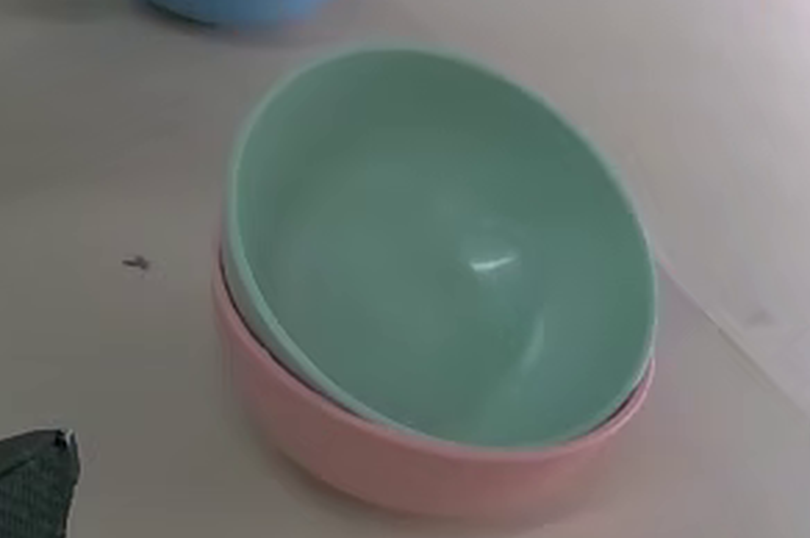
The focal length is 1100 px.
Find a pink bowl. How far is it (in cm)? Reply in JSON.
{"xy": [420, 456], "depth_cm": 27.9}
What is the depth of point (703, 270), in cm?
46.1
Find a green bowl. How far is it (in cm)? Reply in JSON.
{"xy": [450, 248], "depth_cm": 35.6}
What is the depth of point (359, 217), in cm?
34.3
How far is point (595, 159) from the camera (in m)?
0.340
